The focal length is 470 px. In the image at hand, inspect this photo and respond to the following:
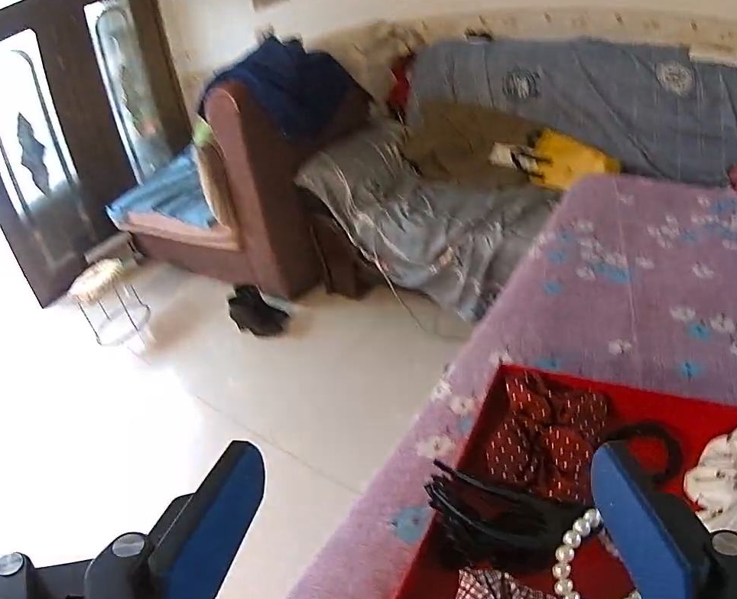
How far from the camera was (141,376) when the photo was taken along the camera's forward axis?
181.3 cm

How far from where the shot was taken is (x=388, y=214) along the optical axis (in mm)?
1496

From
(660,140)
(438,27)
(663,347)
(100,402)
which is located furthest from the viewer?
(438,27)

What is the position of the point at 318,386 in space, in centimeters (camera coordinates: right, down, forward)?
(-16.8, 28.4, 152.7)

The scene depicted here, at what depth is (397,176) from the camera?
1649mm

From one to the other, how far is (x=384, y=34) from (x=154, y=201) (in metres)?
1.470

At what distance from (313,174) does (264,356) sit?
0.686 metres

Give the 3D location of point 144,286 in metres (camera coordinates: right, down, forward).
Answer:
(-1.290, -0.083, 2.488)

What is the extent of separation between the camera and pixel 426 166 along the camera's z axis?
1.662 m

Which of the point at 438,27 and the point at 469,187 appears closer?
the point at 469,187

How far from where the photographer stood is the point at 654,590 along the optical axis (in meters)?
0.059

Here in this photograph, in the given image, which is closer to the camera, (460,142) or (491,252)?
(491,252)

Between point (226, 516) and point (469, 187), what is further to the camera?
point (469, 187)

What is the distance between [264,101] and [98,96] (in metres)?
2.106

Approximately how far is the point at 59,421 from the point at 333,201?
1500 millimetres

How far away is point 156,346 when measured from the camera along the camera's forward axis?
1960 millimetres

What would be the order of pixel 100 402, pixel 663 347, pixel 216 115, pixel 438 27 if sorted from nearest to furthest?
pixel 663 347 < pixel 216 115 < pixel 100 402 < pixel 438 27

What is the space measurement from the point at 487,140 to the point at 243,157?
2.828 ft

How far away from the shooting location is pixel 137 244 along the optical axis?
2709 millimetres

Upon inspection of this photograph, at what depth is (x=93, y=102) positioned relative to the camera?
2.666 m

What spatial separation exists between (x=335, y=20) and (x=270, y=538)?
2340 millimetres

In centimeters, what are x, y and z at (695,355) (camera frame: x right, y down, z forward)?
(27.7, 4.6, 32.9)

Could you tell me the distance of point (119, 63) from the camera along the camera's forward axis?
8.947ft
